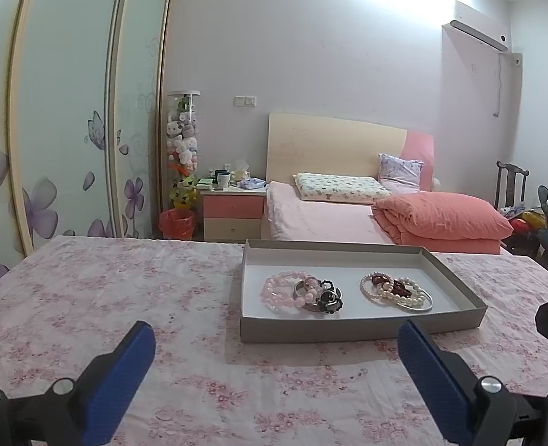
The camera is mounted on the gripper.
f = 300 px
### How much distance separates the camera from the tray seen at (362, 327)?
1: 2.1ft
2: 1.0ft
2: 1.0ft

### How much distance separates the camera from the spot at pixel (222, 348)?
1: 0.6ft
2: 1.0ft
3: 0.4ft
2: 1.0ft

### How much distance separates the camera from the spot at pixel (123, 136)?
1: 2.9ft
2: 5.1ft
2: 5.1ft

### How much distance separates the camera from the spot at pixel (349, 198)?
1: 12.9ft
2: 3.3ft
3: 6.6ft
3: 6.6ft

### How much distance separates the camera from the spot at pixel (473, 189)?
1: 15.4ft
2: 4.8ft
3: 8.6ft
4: 27.7ft
3: 8.6ft

### How much distance separates the camera from the spot at pixel (225, 179)?
1: 7.2ft
2: 4.6ft
1: 7.2ft

### Which is farther away in this picture, the spot at pixel (172, 389) or the spot at pixel (476, 218)?
1: the spot at pixel (172, 389)
2: the spot at pixel (476, 218)
2: the spot at pixel (476, 218)

### How far off is the tray seen at (362, 327) from the spot at pixel (349, 198)?
1: 5.8ft
2: 3.0ft
1: 5.8ft

